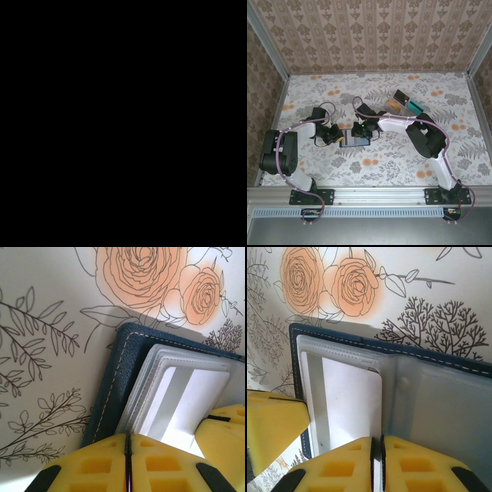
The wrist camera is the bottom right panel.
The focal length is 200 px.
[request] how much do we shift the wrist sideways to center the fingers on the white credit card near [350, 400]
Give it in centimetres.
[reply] left: 1.3
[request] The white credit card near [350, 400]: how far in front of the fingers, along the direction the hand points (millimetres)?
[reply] 16
